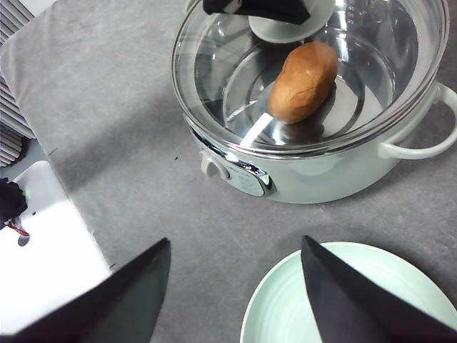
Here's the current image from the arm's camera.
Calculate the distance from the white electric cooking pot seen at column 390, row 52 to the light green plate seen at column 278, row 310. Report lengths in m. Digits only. 0.287
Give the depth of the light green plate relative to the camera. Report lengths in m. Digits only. 0.333
